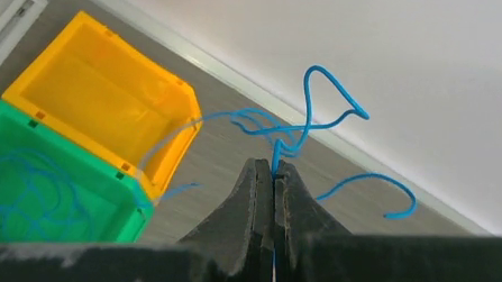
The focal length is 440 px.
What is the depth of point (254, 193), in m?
0.108
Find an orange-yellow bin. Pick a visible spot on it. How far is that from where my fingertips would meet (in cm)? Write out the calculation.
Where the fingertips would meet: at (272, 168), depth ~ 14.9 cm
Orange-yellow bin: at (92, 89), depth ~ 50.4 cm
Forward = object depth - fingertip depth = 50.4 - 14.9 = 35.5 cm
Right of the fingertips ~ -21.4 cm
Down from the fingertips ~ -4.7 cm
Distance = sqrt(forward**2 + right**2 + down**2) = sqrt(35.5**2 + (-21.4)**2 + (-4.7)**2) = 41.7 cm
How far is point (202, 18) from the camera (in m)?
0.572
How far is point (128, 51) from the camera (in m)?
0.461
